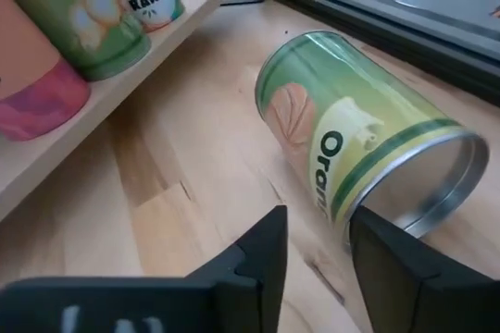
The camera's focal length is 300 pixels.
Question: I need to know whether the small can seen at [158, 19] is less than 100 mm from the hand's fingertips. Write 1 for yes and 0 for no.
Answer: 0

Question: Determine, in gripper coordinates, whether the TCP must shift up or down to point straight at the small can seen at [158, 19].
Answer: up

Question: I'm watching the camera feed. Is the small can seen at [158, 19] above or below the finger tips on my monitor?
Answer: above

